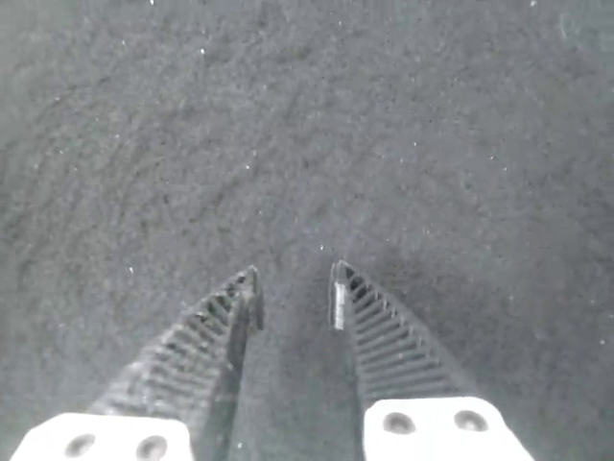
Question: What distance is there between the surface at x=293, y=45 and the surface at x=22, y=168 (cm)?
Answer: 10.6cm

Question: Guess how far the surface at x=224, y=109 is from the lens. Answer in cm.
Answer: 15.6cm

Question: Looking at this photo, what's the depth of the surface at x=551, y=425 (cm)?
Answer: 13.6cm

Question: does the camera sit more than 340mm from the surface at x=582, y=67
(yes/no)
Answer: No

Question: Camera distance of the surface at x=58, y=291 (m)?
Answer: 0.149m

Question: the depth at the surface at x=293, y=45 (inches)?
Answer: 6.3in

